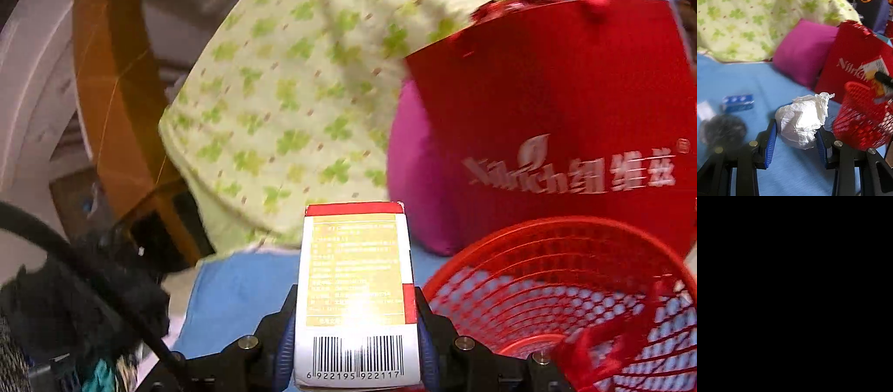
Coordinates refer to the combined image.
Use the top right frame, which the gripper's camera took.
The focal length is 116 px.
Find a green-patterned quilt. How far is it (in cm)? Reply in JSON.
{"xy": [749, 9], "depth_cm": 69.5}
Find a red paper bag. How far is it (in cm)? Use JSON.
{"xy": [857, 59], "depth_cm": 35.5}
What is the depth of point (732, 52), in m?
0.67
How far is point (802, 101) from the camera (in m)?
0.12
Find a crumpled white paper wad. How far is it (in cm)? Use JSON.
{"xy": [804, 119], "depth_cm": 10.3}
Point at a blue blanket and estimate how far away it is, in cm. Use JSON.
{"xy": [700, 79], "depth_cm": 37.8}
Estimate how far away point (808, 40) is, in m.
0.52
